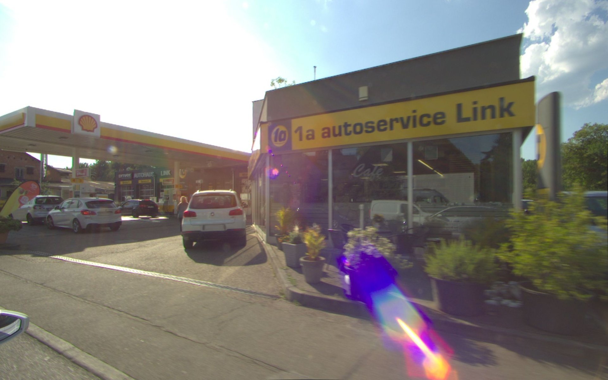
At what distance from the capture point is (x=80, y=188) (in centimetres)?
1890

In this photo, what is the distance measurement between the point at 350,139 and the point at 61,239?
36.7 feet

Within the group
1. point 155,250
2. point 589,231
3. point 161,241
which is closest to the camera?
point 589,231

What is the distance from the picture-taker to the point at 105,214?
563 inches

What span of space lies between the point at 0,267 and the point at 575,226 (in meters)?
9.78

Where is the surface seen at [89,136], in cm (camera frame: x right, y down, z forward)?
(-1208, -319, 1746)

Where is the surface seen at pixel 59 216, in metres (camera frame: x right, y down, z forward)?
(-11.71, 0.96, 14.87)

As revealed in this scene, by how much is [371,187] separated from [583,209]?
1770 centimetres

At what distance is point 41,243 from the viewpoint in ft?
33.6

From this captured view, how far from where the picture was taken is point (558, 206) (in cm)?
309

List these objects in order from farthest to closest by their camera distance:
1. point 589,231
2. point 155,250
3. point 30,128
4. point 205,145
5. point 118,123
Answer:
point 205,145 → point 118,123 → point 30,128 → point 155,250 → point 589,231

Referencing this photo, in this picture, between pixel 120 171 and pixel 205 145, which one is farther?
pixel 120 171

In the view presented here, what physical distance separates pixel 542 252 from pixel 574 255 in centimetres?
24

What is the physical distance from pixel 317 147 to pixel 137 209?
2112cm

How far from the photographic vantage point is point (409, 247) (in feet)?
17.1

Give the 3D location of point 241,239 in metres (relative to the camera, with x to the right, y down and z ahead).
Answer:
(-1.85, 1.23, 9.11)

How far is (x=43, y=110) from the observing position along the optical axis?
1462 centimetres

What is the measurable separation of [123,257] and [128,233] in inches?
252

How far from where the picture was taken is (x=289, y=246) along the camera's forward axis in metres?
5.84

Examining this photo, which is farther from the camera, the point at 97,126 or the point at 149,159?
the point at 149,159

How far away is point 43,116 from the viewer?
48.0 ft

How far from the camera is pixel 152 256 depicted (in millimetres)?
7910

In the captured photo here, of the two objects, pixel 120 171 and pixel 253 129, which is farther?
pixel 120 171
